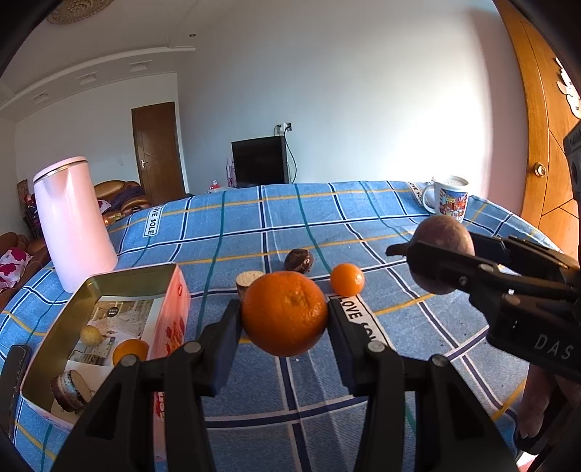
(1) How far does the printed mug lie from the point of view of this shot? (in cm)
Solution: 37.1
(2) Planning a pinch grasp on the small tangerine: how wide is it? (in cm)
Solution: 3.8
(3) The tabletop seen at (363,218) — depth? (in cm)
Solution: 42.3
